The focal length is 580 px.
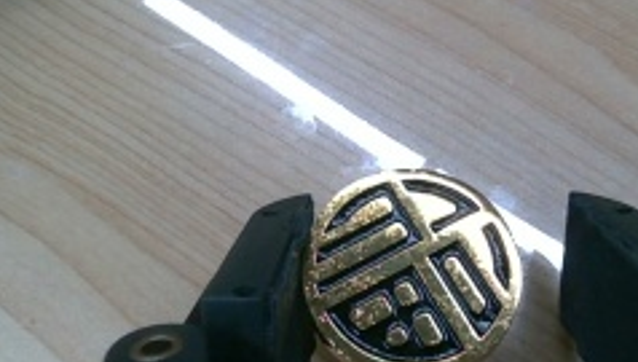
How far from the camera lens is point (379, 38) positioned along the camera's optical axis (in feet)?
0.459

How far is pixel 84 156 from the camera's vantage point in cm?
13.6

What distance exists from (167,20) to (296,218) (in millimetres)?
82

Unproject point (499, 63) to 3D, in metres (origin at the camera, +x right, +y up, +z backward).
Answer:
(0.042, 0.028, -0.133)

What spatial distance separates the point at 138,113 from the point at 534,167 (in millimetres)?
90

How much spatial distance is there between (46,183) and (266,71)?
5.4 cm

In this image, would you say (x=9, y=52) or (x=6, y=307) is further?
(x=9, y=52)

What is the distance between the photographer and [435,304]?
0.274 ft

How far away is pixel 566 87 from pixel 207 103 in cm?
8.2

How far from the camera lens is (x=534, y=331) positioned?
10.7 cm

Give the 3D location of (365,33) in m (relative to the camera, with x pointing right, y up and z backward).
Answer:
(0.012, 0.035, -0.141)

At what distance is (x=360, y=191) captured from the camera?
0.093 meters

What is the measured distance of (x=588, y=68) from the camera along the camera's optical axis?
0.129m

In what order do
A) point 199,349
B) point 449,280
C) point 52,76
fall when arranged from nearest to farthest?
point 199,349 → point 449,280 → point 52,76

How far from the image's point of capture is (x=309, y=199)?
9.9 cm

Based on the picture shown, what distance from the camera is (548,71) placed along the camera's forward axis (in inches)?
5.12

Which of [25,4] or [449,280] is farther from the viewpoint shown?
[25,4]

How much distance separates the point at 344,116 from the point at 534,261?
0.052m

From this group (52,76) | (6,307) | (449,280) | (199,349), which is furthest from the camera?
(52,76)

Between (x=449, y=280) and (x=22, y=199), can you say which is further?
(x=22, y=199)

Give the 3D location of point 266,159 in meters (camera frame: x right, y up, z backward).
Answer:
(-0.011, 0.005, -0.130)

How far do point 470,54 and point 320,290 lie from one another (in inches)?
2.95

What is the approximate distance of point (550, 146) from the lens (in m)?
0.122
